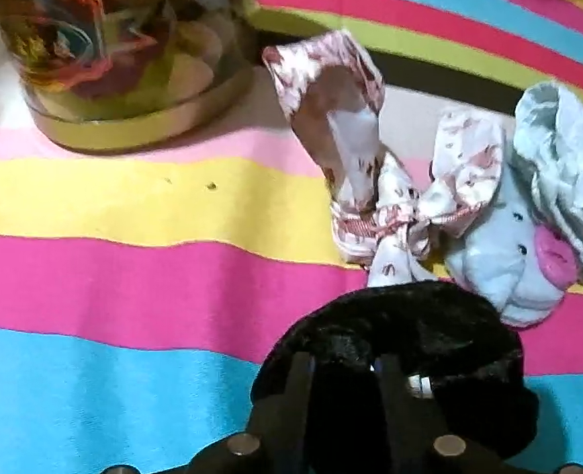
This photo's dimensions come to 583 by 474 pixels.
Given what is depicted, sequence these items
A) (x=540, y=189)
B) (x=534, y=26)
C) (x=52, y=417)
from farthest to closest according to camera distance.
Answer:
(x=534, y=26) > (x=540, y=189) > (x=52, y=417)

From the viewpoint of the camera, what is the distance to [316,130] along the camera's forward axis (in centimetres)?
12.6

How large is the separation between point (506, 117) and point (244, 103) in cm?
16.8

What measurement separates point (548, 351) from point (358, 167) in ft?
0.382

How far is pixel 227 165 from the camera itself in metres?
0.183

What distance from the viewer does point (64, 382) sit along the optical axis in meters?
0.125

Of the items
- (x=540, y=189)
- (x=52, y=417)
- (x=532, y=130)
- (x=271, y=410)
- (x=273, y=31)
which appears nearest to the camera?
(x=271, y=410)

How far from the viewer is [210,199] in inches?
6.78

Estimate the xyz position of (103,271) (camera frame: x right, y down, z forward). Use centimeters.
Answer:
(-7.5, 1.3, 15.1)

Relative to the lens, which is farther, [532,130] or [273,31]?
[273,31]

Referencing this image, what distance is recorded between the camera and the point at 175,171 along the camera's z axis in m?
0.182

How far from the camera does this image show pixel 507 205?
0.544 feet

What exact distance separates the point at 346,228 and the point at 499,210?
68mm

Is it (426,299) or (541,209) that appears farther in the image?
(541,209)

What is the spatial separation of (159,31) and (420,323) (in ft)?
0.470

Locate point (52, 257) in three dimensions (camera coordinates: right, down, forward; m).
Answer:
(-0.101, 0.007, 0.153)

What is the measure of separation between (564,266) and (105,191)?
0.202 metres

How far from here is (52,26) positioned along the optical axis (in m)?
0.125

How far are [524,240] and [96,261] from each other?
0.175 metres

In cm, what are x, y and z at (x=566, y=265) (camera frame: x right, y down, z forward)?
(11.4, 1.1, 14.5)

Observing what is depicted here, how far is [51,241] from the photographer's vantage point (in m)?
0.156

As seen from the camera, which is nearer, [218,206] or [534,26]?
[218,206]

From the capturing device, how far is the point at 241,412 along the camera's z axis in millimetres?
128
